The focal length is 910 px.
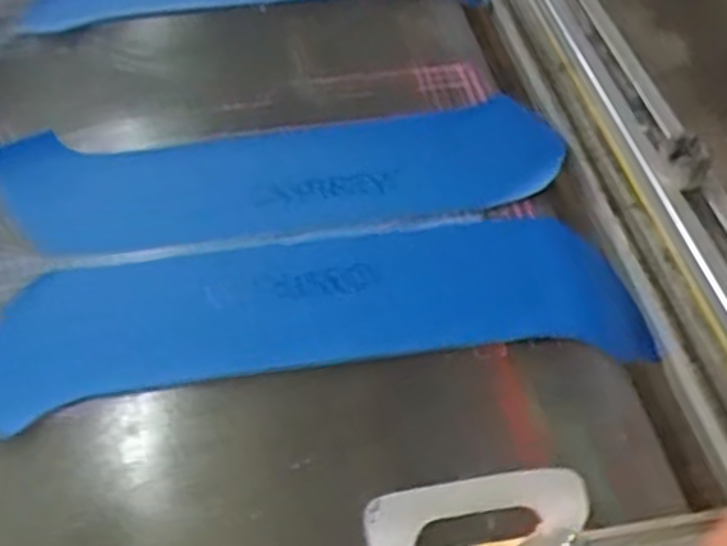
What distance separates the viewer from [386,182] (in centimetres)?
73.0

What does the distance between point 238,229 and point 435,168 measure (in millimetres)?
166

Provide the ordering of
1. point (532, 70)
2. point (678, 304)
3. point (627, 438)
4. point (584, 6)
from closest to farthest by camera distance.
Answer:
1. point (627, 438)
2. point (678, 304)
3. point (532, 70)
4. point (584, 6)

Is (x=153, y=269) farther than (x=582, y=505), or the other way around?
(x=153, y=269)

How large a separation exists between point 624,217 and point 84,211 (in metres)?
0.41

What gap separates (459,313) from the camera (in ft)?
2.11

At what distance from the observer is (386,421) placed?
0.58 meters

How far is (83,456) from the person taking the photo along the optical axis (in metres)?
0.56

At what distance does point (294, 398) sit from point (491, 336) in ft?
0.48

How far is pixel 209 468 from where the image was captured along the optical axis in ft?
1.82

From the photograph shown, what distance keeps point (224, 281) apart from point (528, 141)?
27.4 centimetres

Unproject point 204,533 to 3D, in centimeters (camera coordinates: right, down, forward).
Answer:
(-9.2, 15.1, 53.3)

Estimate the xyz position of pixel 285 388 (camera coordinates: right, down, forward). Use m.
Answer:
(-0.050, 0.074, 0.590)

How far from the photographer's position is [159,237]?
0.68 meters

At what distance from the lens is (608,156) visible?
2.466 ft

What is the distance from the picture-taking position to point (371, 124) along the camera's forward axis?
2.539ft

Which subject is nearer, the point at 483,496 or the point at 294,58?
the point at 483,496

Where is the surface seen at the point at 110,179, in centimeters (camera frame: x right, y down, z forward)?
(-19.7, -7.3, 71.3)

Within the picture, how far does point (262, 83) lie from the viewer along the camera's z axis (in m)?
0.82

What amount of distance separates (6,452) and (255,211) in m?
0.25

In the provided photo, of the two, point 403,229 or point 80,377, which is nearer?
point 80,377

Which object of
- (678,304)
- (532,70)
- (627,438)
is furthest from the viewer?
(532,70)

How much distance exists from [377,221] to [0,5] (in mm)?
433
